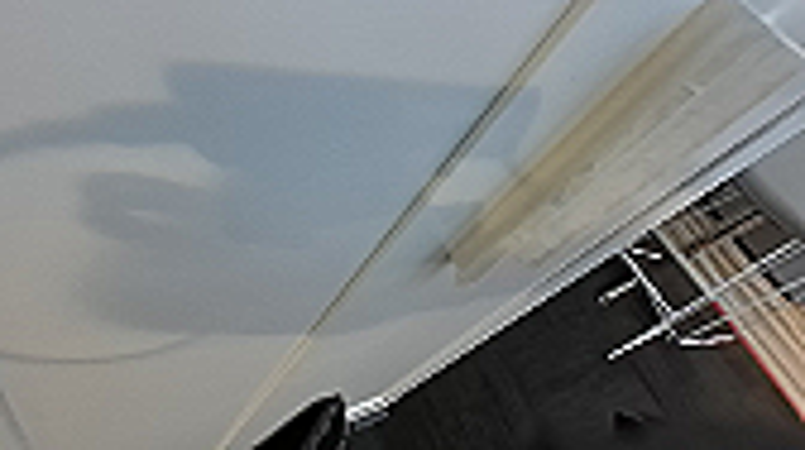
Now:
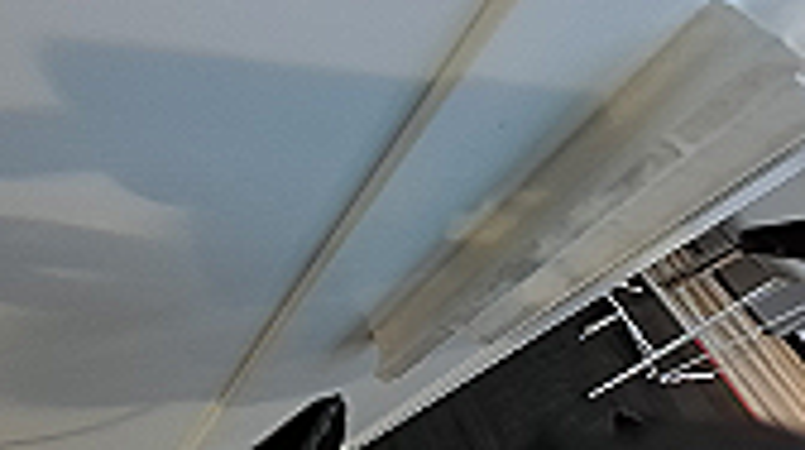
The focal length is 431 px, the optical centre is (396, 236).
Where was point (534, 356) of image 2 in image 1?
[555, 318]
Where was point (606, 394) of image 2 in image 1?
[625, 356]
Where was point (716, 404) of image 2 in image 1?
[735, 367]
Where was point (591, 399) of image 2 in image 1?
[610, 361]
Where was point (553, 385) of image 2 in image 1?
[573, 346]
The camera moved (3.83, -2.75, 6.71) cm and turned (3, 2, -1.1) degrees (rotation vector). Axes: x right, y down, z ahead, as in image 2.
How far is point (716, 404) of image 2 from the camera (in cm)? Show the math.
Same point in image 1: (735, 367)
Lens distortion: small
With the camera's turn undone = (735, 367) rotated by (-3, -2, 1.1) degrees = (714, 395)
Parallax in y = 395 - 404 = -9 px, too small to triangulate
Depth by eye ~ 207.0 cm
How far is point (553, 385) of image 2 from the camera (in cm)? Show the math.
Same point in image 1: (573, 346)
Lens distortion: small
With the camera's turn undone = (573, 346) rotated by (-3, -2, 1.1) degrees = (556, 372)
Parallax in y = 372 - 385 = -13 px
Pixels from centre = 372 - 236 = 136 px
Depth = (focal length * move down - pixels from centre * move ahead) / parallax = (431 * (-2.75) - 136 * 6.71) / (-13) = (-1185.25 - 912.56) / (-13) = -2097.81 / (-13) = 161.4 cm
